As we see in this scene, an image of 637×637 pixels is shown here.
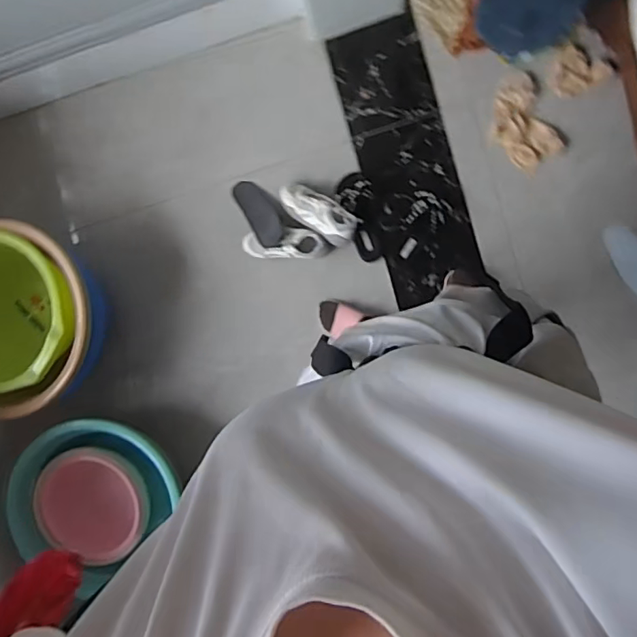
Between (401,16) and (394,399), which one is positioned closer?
(394,399)

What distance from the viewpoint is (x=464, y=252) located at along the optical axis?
1.440 metres

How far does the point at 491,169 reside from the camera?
1.411 m

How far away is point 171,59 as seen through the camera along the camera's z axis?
1515 millimetres

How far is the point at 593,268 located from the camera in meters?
1.470

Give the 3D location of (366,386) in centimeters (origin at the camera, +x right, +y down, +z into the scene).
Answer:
(2.9, 4.1, 31.5)

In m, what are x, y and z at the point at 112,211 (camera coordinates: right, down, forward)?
(-0.672, -0.348, 1.713)

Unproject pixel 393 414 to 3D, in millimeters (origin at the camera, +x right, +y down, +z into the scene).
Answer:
(40, 51, 279)

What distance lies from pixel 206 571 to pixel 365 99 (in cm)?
140.7

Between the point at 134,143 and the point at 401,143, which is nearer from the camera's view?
the point at 401,143

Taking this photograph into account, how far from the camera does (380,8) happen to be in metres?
1.343

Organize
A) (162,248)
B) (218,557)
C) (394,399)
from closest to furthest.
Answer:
(218,557), (394,399), (162,248)

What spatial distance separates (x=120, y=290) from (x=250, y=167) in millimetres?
549

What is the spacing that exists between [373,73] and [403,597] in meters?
1.472

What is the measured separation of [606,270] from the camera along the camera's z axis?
1438mm

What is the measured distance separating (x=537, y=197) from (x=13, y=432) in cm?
170.6

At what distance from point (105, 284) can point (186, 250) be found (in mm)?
260

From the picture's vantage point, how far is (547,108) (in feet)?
4.551

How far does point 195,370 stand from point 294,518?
1448mm

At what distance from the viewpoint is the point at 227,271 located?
162.2 cm

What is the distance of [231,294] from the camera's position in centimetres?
162.6

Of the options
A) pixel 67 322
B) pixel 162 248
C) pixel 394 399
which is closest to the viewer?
pixel 394 399

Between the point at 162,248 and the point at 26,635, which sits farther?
the point at 162,248
